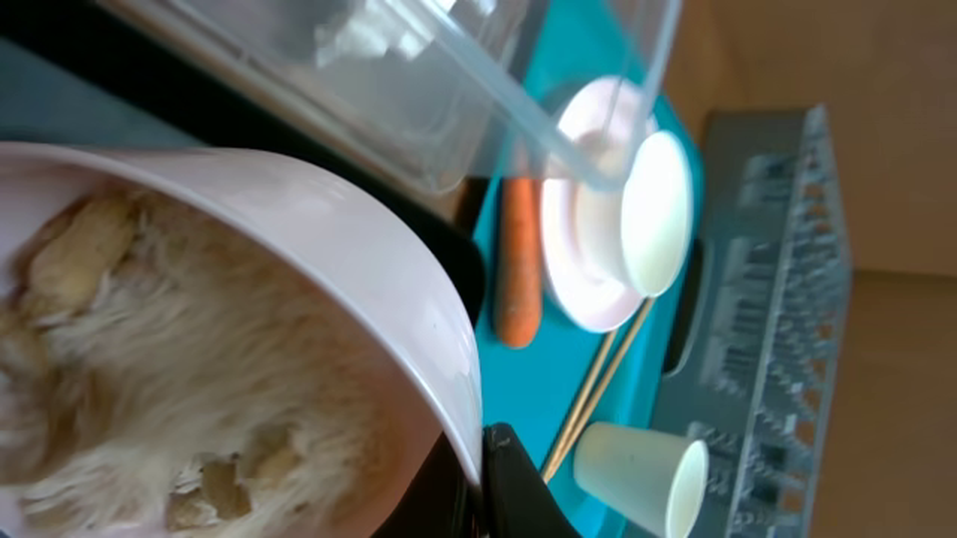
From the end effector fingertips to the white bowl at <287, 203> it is 6 centimeters.
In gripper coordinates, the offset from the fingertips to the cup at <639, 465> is 12 centimeters right, 21 centimeters down and 18 centimeters forward.
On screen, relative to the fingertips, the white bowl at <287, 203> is higher.
